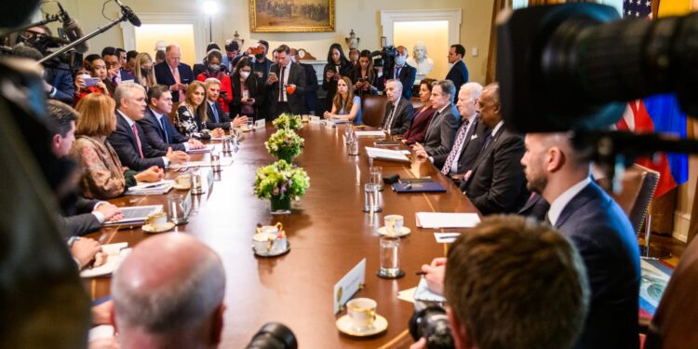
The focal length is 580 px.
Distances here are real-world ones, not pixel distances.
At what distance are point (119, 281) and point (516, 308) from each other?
0.66 meters

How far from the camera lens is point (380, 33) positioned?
397 inches

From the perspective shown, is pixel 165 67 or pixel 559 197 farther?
pixel 165 67

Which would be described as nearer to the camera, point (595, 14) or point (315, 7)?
point (595, 14)

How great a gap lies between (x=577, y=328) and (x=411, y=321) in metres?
0.39

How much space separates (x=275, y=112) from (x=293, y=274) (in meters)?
6.01

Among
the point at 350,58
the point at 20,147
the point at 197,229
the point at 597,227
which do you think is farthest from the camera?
the point at 350,58

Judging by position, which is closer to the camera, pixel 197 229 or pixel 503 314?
pixel 503 314

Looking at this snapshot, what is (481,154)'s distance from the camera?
360cm

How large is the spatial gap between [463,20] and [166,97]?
677 cm

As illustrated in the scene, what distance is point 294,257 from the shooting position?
1.95m

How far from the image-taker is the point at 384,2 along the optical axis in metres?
10.0

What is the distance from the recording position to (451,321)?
1.04 meters

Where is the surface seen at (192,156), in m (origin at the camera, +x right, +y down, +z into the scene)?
(-1.16, -0.13, 4.31)

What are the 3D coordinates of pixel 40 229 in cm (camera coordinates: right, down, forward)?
(-15, 3, 29)

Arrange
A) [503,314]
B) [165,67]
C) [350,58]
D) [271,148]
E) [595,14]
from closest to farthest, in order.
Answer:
1. [595,14]
2. [503,314]
3. [271,148]
4. [165,67]
5. [350,58]

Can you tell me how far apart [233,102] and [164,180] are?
4433 mm

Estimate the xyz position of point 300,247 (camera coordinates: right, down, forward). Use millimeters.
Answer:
(-172, 256, 2053)

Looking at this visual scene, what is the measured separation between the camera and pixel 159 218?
2.28 m

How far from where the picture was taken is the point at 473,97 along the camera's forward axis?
4020mm

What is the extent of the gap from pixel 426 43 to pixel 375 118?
4.10 meters

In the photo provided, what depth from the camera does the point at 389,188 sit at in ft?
9.70

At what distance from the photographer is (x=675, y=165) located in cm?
404
